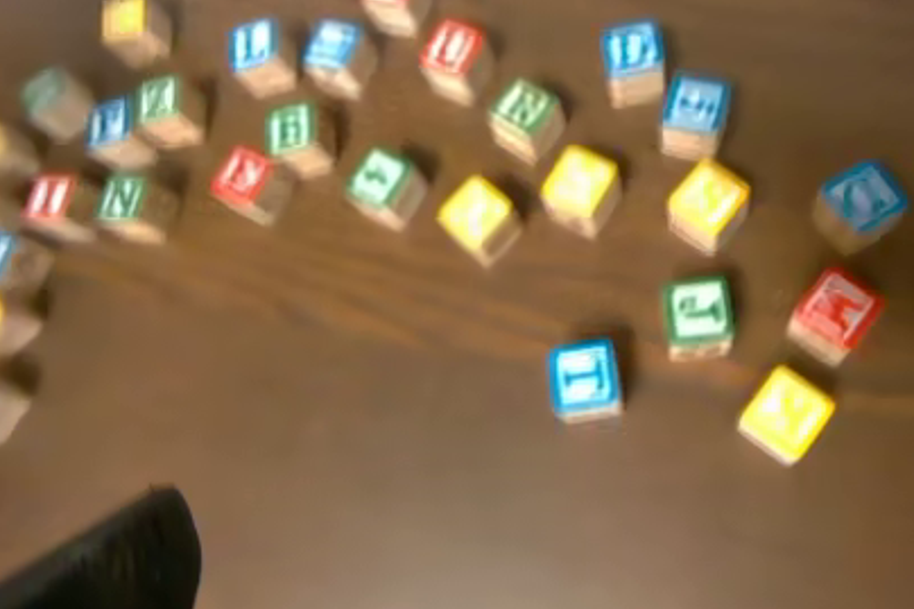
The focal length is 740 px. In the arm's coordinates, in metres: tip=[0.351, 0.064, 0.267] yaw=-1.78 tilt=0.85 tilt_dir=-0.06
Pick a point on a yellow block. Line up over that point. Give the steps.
Yellow block: at (786, 410)
Going straight down, the gripper lands at: (649, 564)
Error right in the picture ≈ 0.065 m
Error up in the picture ≈ 0.063 m
Picture right, in the arm's axes = (cos(yaw), sin(yaw)) = (cos(-1.78), sin(-1.78)) = (-0.208, -0.978)
Picture up, in the arm's axes = (-sin(yaw), cos(yaw)) = (0.978, -0.208)
Move = error right * picture right + error up * picture up = 0.065 * (-0.208, -0.978) + 0.063 * (0.978, -0.208) = (0.048, -0.077) m
Goal = tip + move = (0.351, 0.064) + (0.048, -0.077) = (0.399, -0.013) m
Distance to move = sqrt(0.048^2 + (-0.077)^2) = 0.091 m
Lined up already (within 0.02 m)? 0.091 >= 0.02, so no
